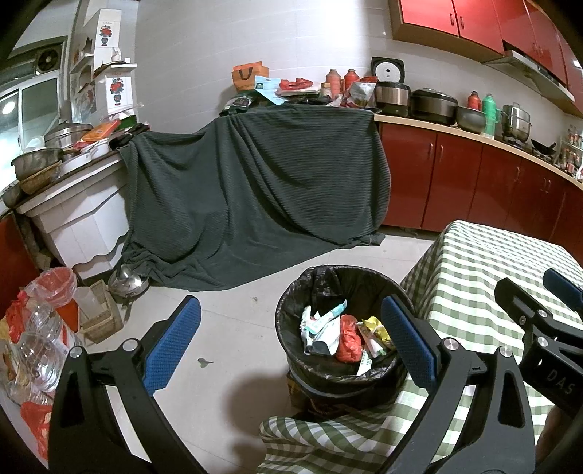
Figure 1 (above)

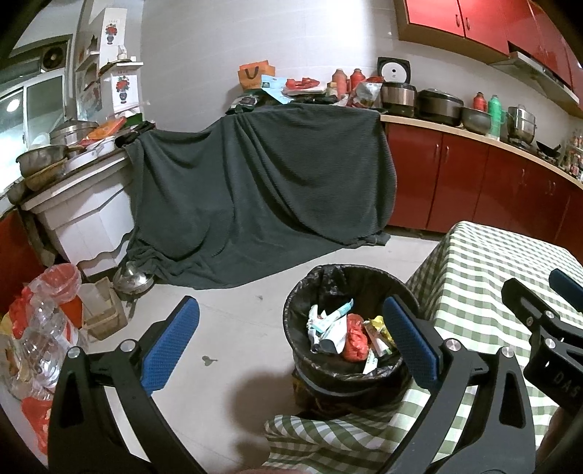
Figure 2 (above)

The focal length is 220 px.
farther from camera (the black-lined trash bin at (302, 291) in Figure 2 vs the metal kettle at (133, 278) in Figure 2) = the metal kettle
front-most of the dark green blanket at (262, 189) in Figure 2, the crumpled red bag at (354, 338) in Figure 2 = the crumpled red bag
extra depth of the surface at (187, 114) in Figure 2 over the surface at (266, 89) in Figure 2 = 62 centimeters
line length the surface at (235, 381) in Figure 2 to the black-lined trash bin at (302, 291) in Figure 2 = 59 centimeters
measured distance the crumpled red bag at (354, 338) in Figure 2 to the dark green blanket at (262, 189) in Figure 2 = 123 centimeters
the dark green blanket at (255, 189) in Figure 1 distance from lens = 143 centimeters
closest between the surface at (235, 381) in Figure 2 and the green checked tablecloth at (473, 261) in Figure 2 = the green checked tablecloth at (473, 261) in Figure 2
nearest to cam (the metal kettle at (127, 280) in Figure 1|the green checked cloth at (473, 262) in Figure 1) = the green checked cloth
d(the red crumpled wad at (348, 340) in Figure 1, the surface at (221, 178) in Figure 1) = 130 centimeters
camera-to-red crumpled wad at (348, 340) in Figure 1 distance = 34 centimeters
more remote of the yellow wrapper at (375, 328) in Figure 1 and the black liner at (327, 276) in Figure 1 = the black liner
